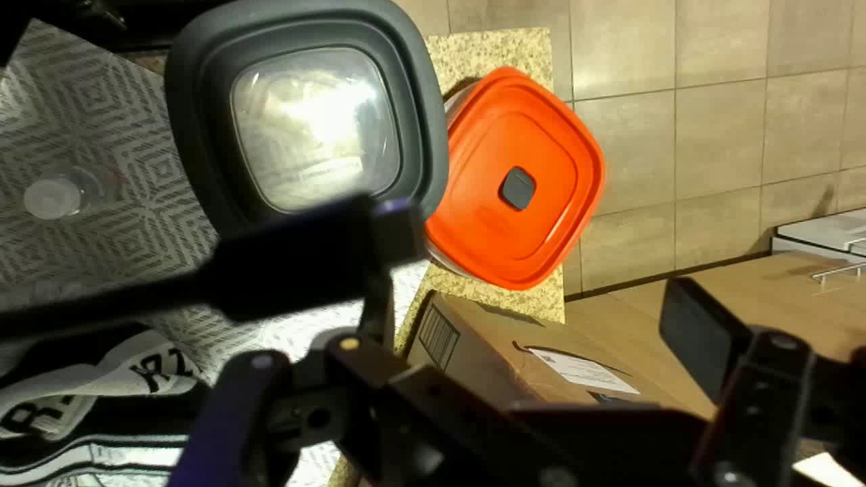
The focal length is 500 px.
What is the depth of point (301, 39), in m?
0.329
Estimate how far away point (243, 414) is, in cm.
9.1
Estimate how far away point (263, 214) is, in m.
0.347
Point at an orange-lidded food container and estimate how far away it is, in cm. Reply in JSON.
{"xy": [506, 224], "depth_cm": 43.0}
